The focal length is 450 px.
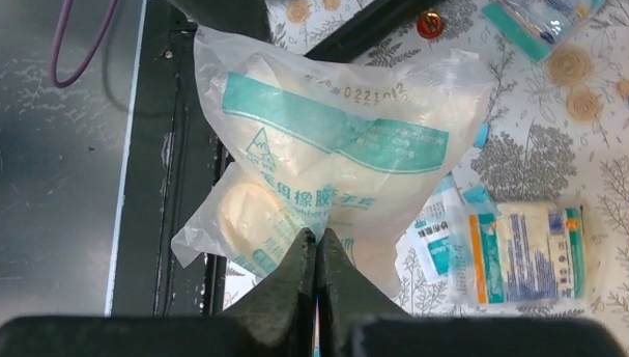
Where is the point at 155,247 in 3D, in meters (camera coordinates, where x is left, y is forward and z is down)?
(0.182, 0.516, 0.079)

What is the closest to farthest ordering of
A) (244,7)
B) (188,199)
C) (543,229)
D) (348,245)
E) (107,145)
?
(348,245), (244,7), (543,229), (188,199), (107,145)

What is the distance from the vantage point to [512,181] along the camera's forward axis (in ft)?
1.362

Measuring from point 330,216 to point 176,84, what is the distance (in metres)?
0.454

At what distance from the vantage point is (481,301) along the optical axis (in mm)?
399

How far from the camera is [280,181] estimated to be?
0.132 meters

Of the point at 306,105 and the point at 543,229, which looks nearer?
the point at 306,105

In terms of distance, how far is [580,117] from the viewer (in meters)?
0.405

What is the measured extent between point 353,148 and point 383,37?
0.359 meters

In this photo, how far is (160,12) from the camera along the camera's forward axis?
1.843ft

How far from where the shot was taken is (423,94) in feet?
0.402

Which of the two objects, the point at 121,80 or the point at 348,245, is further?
the point at 121,80

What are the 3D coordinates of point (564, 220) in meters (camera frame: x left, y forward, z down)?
(-0.217, 0.384, 0.036)

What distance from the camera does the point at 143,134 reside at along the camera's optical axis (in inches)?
21.38

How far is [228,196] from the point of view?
15.7 cm

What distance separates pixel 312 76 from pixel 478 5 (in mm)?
395

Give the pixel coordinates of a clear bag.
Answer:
[334,147]

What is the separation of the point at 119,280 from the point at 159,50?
0.922ft
